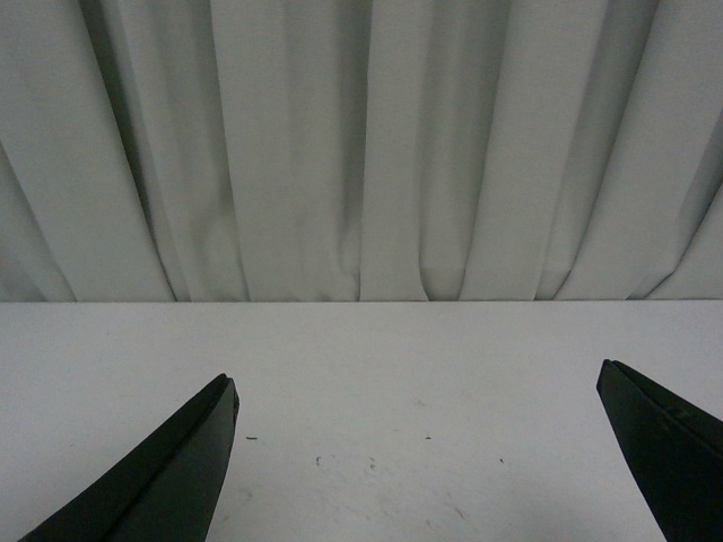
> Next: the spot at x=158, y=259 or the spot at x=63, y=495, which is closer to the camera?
spot at x=63, y=495
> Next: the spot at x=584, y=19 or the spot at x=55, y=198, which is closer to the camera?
spot at x=584, y=19
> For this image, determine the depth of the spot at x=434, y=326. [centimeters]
55.9
